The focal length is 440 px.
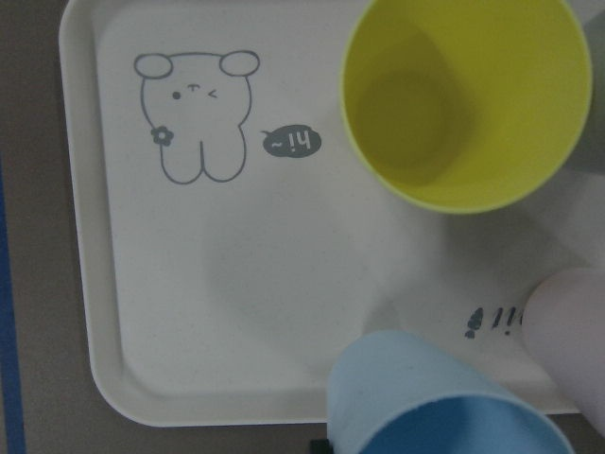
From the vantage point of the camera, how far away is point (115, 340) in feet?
0.731

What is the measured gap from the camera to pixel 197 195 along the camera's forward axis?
0.217 meters

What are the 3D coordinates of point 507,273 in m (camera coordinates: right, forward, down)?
(0.103, 0.221, 0.022)

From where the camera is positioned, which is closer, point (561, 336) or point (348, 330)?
point (561, 336)

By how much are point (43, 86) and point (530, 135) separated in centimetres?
21.6

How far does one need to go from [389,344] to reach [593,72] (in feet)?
0.395

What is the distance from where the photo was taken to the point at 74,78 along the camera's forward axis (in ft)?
0.664

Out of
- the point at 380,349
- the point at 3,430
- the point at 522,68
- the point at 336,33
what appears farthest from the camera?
the point at 3,430

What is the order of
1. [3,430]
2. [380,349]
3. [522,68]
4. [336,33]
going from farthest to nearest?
[3,430]
[336,33]
[380,349]
[522,68]

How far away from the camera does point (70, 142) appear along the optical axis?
20.5cm

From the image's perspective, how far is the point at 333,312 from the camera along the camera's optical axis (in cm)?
22.4

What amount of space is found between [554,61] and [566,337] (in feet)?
0.359

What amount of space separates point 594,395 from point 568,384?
0.067ft

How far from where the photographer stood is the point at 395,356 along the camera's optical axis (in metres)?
0.170

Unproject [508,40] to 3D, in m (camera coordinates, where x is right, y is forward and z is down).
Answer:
(0.071, 0.151, -0.065)

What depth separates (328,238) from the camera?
21.9 cm

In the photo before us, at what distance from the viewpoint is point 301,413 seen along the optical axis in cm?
22.8

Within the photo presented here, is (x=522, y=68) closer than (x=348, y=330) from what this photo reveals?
Yes

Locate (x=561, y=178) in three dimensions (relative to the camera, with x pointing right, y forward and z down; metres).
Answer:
(0.127, 0.215, -0.025)

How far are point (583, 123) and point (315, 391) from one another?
170mm

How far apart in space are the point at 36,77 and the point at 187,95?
0.074m

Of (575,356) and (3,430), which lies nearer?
(575,356)

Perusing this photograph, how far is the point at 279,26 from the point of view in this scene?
0.207m
